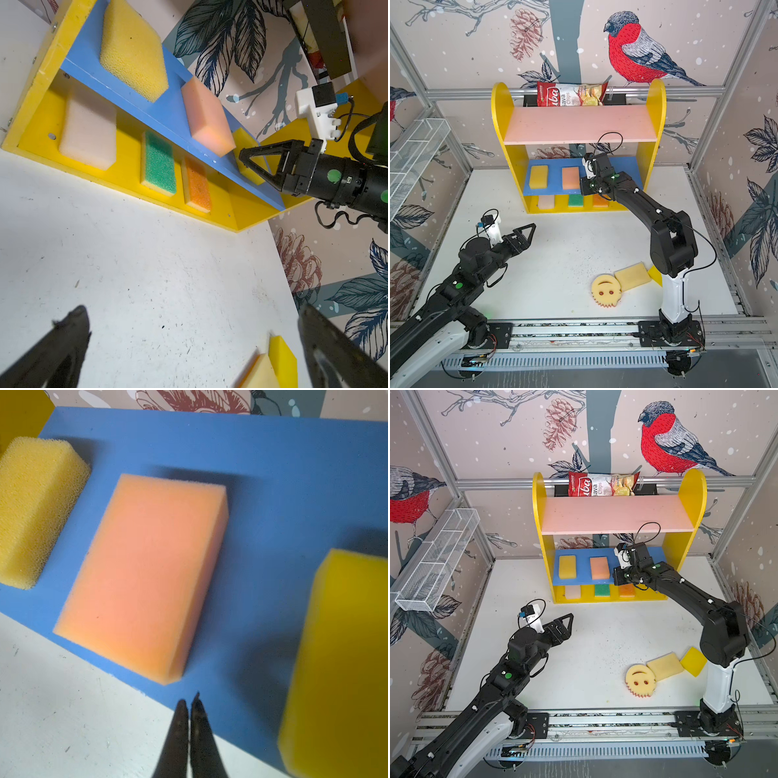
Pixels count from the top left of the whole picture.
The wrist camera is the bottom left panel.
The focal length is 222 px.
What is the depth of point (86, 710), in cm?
28.3
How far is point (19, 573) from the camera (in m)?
0.161
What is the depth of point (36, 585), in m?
0.174
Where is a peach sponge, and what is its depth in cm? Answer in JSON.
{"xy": [147, 574], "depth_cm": 11.7}
